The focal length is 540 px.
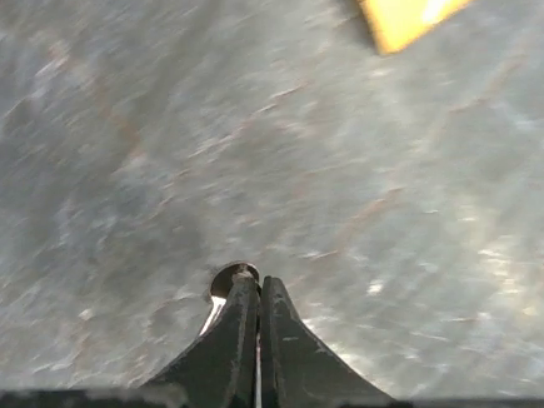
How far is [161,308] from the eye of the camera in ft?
0.61

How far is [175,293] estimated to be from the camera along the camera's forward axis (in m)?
0.19

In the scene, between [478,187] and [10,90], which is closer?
[10,90]

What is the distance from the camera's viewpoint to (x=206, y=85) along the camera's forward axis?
16.0cm

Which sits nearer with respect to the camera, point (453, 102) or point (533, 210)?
point (453, 102)

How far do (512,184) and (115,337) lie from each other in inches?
6.19

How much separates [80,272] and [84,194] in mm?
27

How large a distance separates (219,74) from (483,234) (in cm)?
12.3

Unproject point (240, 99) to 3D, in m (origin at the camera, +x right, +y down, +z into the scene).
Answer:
(-0.009, -0.031, 0.164)

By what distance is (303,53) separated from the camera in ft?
0.54

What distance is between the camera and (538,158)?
0.20m

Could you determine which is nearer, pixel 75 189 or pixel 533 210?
pixel 75 189

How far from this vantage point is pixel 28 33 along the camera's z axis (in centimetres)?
14.1

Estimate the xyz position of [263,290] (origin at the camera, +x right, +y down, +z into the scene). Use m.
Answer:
(-0.002, 0.021, 0.130)

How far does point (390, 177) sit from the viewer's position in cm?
19.1

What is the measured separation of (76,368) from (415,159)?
0.14m

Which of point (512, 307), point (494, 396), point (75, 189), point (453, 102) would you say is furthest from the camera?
point (494, 396)

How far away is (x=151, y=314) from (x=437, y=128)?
0.387 feet

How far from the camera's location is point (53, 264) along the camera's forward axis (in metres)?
0.17

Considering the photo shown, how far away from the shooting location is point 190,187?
172 mm

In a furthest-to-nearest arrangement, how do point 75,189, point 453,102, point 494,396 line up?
point 494,396 → point 453,102 → point 75,189

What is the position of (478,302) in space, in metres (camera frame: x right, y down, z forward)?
(0.088, 0.042, 0.229)

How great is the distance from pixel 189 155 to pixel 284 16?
5.0 centimetres
